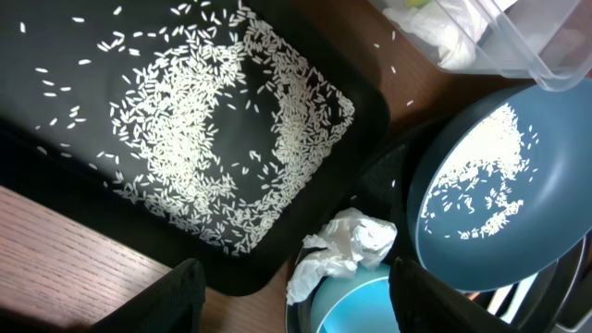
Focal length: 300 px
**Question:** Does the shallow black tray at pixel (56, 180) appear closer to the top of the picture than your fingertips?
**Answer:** Yes.

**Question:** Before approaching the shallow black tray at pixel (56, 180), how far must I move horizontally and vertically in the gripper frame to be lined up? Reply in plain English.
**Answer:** To center the shallow black tray at pixel (56, 180) on the tool axis, the gripper moves 0.159m left and 0.022m down.

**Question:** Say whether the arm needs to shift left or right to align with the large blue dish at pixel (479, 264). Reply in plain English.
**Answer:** It's right for the large blue dish at pixel (479, 264).

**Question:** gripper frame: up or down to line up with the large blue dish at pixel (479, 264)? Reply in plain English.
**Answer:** In the gripper frame, pointing straight at the large blue dish at pixel (479, 264) requires the gripper to move down.

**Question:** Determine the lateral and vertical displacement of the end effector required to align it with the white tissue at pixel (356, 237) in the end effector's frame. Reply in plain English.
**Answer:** Aligning the claw with the white tissue at pixel (356, 237) in the gripper's frame takes 0.048m right and 0.086m down.

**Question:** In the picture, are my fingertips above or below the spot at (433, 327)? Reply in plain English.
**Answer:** In the picture, the fingertips are above the spot at (433, 327).

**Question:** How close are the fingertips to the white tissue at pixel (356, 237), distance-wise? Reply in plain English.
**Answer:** 0.158m in a straight line.

